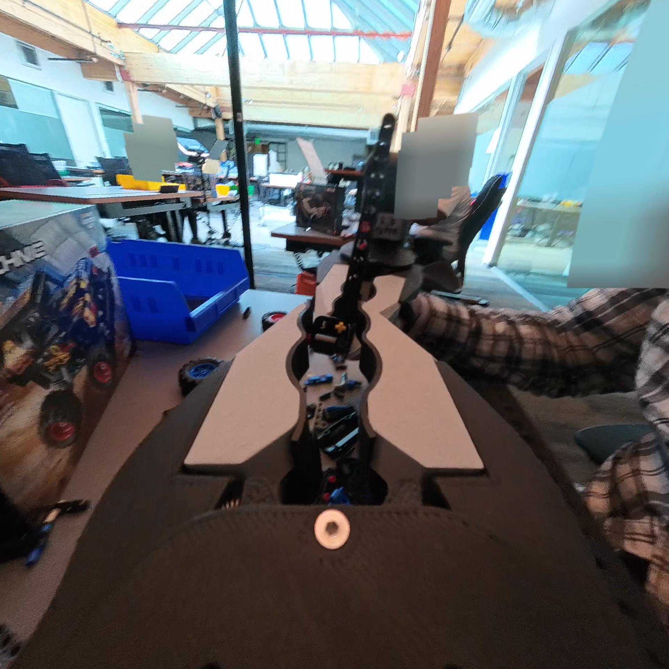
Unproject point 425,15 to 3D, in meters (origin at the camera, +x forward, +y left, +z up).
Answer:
(3.425, -1.116, 3.888)

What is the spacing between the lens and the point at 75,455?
0.240 meters

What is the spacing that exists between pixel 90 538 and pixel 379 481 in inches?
8.80

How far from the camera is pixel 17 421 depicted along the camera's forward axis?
185 mm

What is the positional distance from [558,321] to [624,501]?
0.206m

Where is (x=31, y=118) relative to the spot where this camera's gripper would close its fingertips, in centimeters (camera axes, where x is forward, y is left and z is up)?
(443.2, 495.4, 350.4)

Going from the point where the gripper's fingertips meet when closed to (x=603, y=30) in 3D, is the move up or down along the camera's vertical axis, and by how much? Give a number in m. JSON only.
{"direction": "up", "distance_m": 2.885}

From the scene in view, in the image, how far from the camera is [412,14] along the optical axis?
390.4 cm

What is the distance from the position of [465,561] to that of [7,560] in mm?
293

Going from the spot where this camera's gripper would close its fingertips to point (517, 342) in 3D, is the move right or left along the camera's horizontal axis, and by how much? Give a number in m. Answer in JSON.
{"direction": "right", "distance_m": 0.234}

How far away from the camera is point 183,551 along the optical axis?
0.046 metres

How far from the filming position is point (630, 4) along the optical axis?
7.960ft

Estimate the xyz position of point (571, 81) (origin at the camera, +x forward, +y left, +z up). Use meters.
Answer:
(3.014, -2.546, 2.722)

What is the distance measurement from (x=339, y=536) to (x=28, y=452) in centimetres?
25.6

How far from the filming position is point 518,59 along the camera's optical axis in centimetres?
349.3

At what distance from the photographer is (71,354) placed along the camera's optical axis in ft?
0.814

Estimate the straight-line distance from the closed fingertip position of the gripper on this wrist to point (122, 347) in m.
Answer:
0.336

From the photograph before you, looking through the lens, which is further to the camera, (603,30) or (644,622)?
(603,30)

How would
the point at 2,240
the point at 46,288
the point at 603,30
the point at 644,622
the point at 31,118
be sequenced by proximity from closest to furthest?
the point at 644,622
the point at 2,240
the point at 46,288
the point at 603,30
the point at 31,118

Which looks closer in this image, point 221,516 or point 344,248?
point 221,516

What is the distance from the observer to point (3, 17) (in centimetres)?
422.4

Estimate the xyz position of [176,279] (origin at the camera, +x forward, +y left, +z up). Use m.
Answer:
(0.578, 0.326, 0.113)

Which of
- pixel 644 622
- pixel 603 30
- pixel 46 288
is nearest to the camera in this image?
pixel 644 622

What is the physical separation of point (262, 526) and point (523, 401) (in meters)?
1.804

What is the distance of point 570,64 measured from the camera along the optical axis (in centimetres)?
298.9

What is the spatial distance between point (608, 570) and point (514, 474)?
224 mm

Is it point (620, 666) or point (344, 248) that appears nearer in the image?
point (620, 666)
